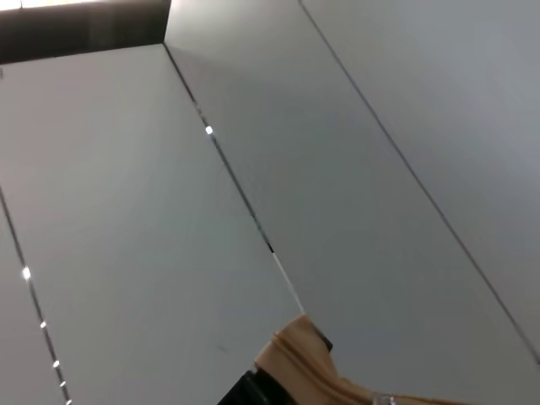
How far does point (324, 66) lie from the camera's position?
0.688 meters

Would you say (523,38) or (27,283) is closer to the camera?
(523,38)

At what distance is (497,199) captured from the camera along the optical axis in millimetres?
527

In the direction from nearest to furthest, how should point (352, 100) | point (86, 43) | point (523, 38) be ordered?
point (523, 38)
point (352, 100)
point (86, 43)

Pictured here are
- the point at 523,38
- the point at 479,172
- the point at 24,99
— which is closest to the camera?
the point at 523,38

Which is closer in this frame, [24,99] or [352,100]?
[352,100]

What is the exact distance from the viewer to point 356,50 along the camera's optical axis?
630mm

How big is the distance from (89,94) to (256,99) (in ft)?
1.174

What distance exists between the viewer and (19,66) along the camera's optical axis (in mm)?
977

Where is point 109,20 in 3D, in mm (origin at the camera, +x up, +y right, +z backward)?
(963, -874, -2710)

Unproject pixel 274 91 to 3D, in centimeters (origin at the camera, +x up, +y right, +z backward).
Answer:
(17.5, -0.2, -79.9)

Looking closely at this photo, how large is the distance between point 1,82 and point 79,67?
0.468ft

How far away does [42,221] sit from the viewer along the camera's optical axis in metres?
0.856

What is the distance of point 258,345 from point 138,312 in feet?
0.668

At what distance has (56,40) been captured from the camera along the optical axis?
2588 mm

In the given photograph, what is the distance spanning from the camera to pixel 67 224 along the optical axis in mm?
866

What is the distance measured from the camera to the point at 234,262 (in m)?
0.910

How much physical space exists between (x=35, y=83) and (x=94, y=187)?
0.804ft

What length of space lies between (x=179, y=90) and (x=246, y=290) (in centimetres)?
43.6

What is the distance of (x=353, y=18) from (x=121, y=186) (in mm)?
516

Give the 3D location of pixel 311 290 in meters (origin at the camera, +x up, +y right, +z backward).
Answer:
(-0.147, 0.061, -0.864)

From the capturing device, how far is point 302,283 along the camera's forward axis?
0.883 m

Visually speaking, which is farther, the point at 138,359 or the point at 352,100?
the point at 138,359
